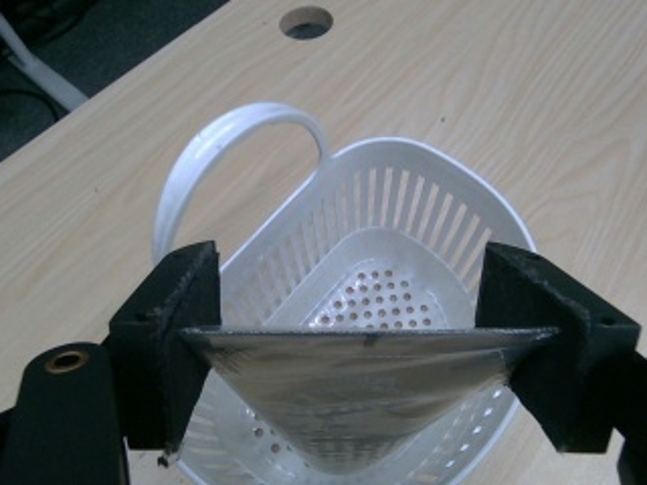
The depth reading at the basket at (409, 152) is 20.3 cm.
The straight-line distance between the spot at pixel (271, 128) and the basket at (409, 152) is 16.9 cm.
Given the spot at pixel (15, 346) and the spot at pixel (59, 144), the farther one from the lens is the spot at pixel (59, 144).
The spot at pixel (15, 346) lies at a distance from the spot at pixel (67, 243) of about 7.4 cm.
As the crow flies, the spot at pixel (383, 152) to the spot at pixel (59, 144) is 28.2 cm.
